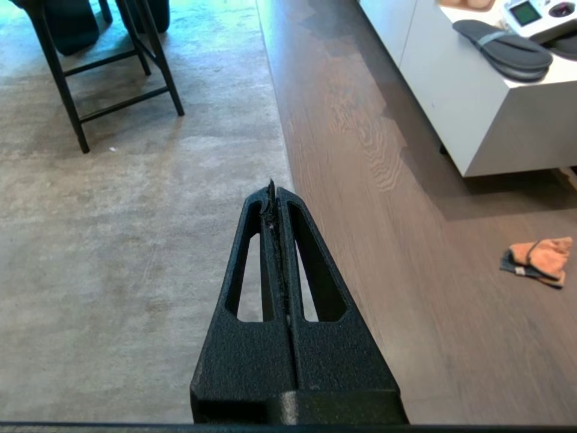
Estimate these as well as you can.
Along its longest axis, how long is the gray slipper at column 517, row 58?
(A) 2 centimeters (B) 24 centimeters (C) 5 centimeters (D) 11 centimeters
(B) 24 centimeters
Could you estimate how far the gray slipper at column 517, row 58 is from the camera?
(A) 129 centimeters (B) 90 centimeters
(B) 90 centimeters
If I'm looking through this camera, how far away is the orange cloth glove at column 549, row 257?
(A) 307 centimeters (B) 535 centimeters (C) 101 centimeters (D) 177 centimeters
(C) 101 centimeters
